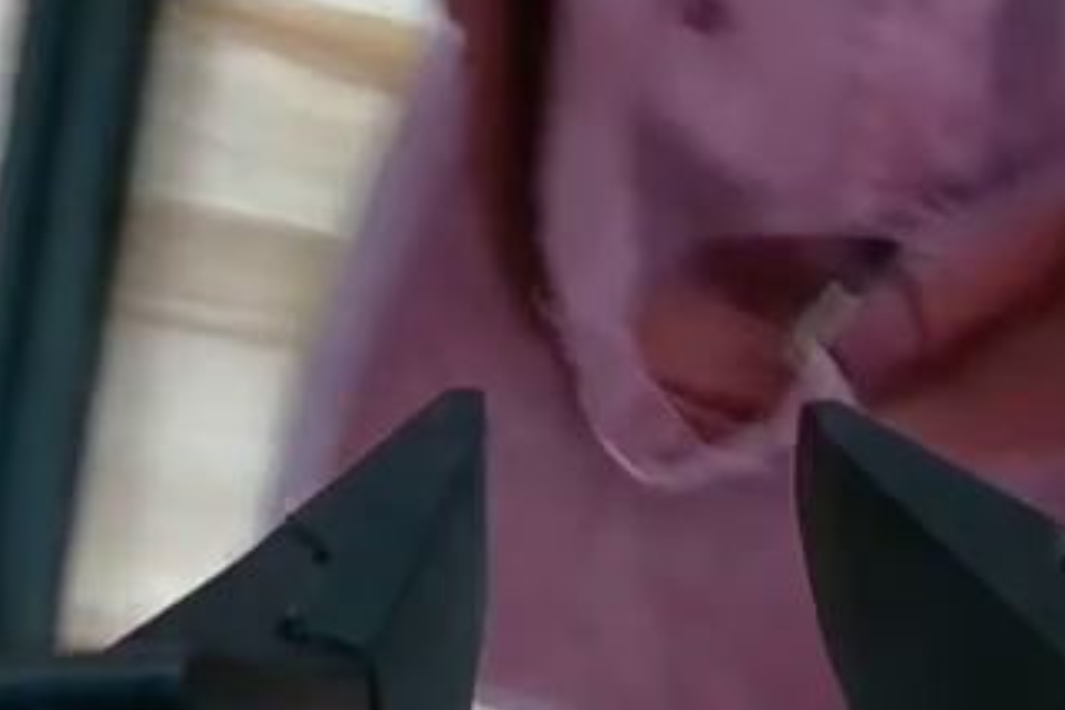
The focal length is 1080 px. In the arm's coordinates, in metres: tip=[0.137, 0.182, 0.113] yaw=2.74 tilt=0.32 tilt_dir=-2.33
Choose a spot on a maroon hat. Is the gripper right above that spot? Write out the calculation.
Maroon hat: at (884, 147)
Where the gripper would land: (544, 314)
Offset right in the picture ≈ 0.075 m
Offset up in the picture ≈ 0.036 m
Picture right, in the arm's axes = (cos(yaw), sin(yaw)) = (cos(2.74), sin(2.74)) = (-0.920, 0.391)
Picture up, in the arm's axes = (-sin(yaw), cos(yaw)) = (-0.391, -0.920)
Move = offset right * picture right + offset up * picture up = 0.075 * (-0.920, 0.391) + 0.036 * (-0.391, -0.920) = (-0.083, -0.004) m
New position = tip + move = (0.137, 0.182) + (-0.083, -0.004) = (0.054, 0.178) m
Length of the move = sqrt((-0.083)^2 + (-0.004)^2) = 0.083 m
Lined up (within 0.02 m)? 0.083 >= 0.02, so no
